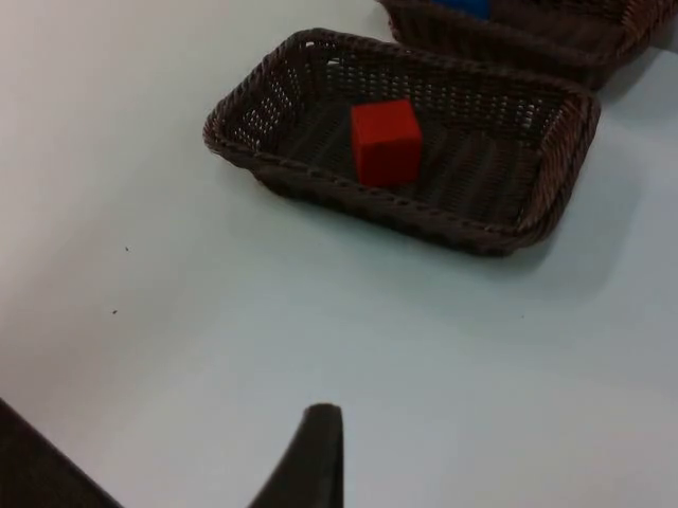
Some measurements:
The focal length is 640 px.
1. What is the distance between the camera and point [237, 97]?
55.5 centimetres
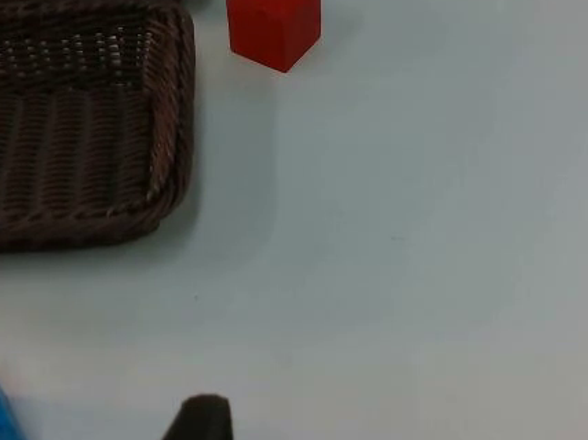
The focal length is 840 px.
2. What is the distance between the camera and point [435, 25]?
62.3 centimetres
